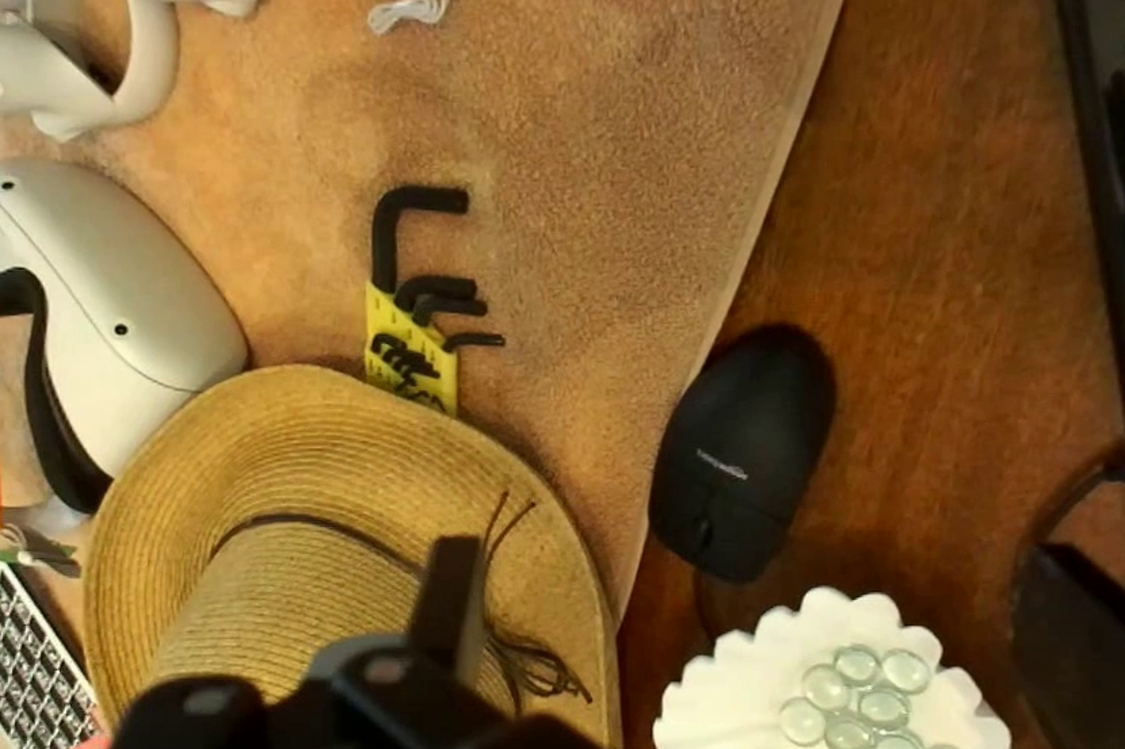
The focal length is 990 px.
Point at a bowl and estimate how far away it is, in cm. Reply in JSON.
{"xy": [724, 713], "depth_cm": 41.5}
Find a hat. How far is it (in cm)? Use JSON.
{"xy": [293, 597], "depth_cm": 41.8}
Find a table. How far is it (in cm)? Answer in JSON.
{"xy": [941, 316], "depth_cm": 35.2}
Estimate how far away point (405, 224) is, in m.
0.458
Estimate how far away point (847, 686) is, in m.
0.408
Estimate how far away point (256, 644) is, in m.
0.404
